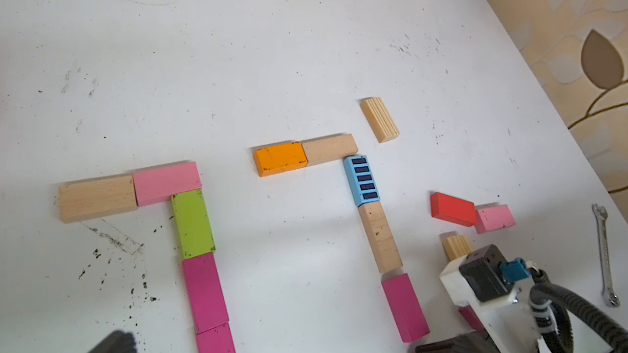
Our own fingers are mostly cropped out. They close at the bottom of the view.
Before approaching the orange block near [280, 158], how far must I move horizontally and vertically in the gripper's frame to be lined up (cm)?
The in-plane displacement from the gripper axis to the orange block near [280, 158] amounts to 1.8cm left and 7.6cm down.
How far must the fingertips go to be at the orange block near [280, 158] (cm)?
Around 28.4cm, I'd say.
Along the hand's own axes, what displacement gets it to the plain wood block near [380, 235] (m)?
The TCP reaches the plain wood block near [380, 235] after a tool-frame translation of 0.096m right, 0.150m down and 0.237m forward.
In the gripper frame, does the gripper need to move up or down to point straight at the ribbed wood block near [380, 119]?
In the gripper's own frame, the vertical direction toward the ribbed wood block near [380, 119] is down.
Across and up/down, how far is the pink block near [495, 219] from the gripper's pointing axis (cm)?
The alignment correction needed for the pink block near [495, 219] in the tool frame is 26.9cm right and 17.5cm down.
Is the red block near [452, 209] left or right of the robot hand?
From what I can see, right.
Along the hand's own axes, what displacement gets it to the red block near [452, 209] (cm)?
The fingertips will meet the red block near [452, 209] after a gripper-frame move of 20.3cm right, 15.4cm down and 29.3cm forward.
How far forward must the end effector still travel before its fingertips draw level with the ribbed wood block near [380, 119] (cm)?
It's 36.6cm.
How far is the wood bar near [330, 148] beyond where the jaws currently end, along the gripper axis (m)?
The wood bar near [330, 148]: 0.306m.
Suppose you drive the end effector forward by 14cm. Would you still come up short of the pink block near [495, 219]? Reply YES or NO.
YES
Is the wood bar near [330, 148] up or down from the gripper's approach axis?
To aim directly at the wood bar near [330, 148], the end effector must shift, in its own frame, down.
